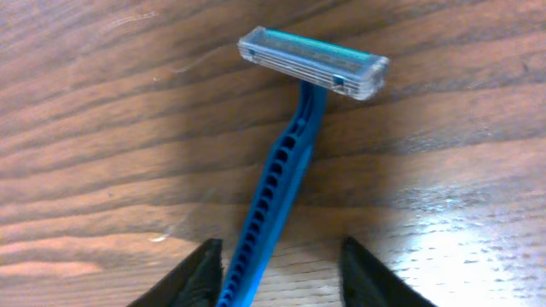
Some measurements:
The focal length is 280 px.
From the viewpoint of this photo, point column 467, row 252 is 8.7 centimetres away.
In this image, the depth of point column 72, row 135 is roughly 11.4 centimetres.
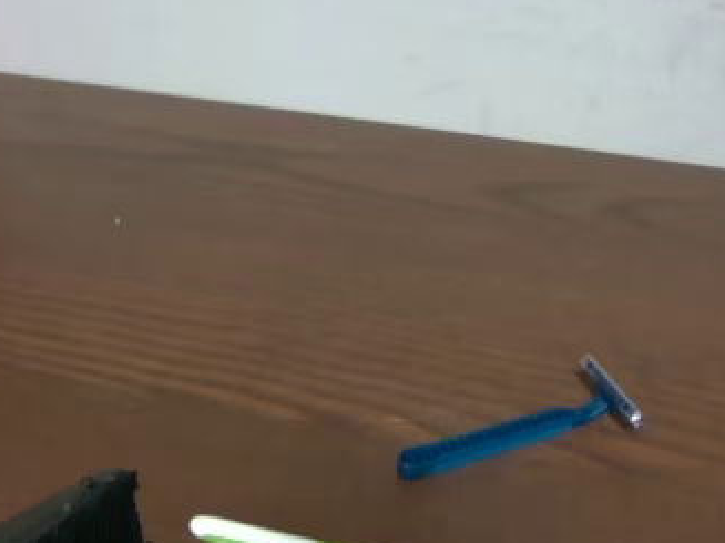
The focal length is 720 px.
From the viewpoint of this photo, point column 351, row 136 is 60.2 centimetres away.
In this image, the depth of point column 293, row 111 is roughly 64.0 centimetres.
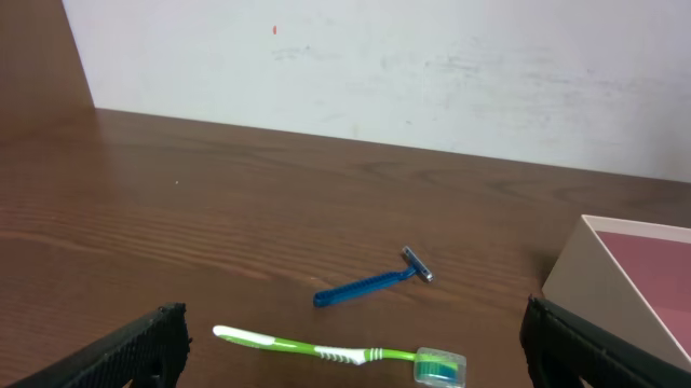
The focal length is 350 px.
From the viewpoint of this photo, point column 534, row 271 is 36.5 centimetres away.
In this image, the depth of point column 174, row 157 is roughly 51.3 centimetres.
